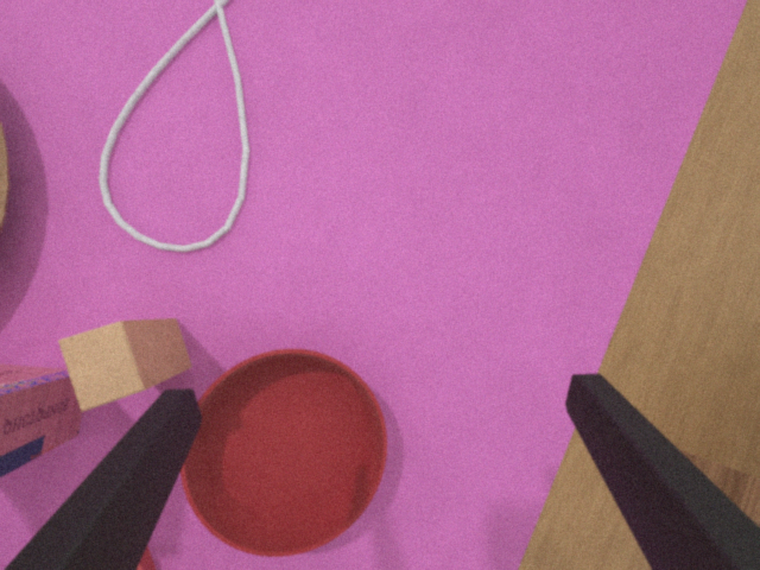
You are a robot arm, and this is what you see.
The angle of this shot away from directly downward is 12 deg.
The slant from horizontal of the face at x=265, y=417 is 0 deg.
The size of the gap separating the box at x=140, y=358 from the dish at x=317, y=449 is 2 cm.
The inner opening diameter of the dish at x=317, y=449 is 11 cm.
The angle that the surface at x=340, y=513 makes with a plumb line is 9 deg.
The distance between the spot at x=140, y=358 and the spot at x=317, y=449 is 12 cm.
